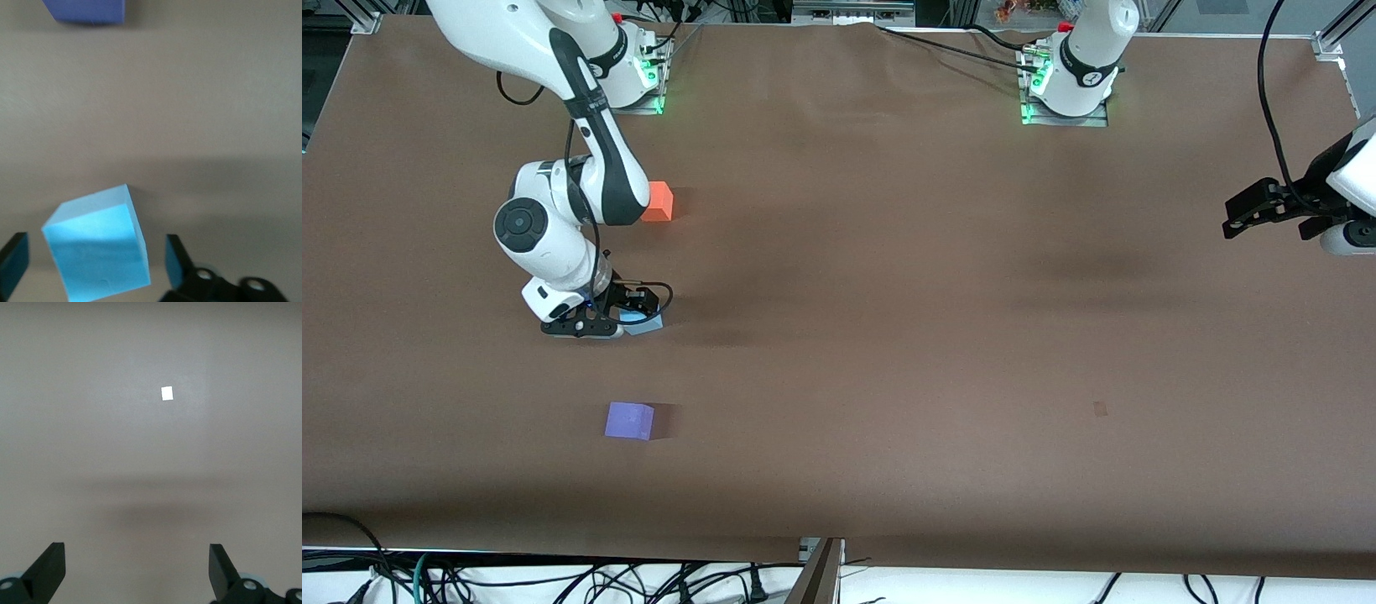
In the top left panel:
From fingertips to the blue block at (98, 248), what's the distance? -> 0.9 centimeters
In the left-right direction, how far is the purple block at (85, 9) from the fingers? -> left by 1.1 centimeters
How much further along its pointing direction must the tool tip go to reach the level of the purple block at (85, 9)? -> 3.2 centimeters
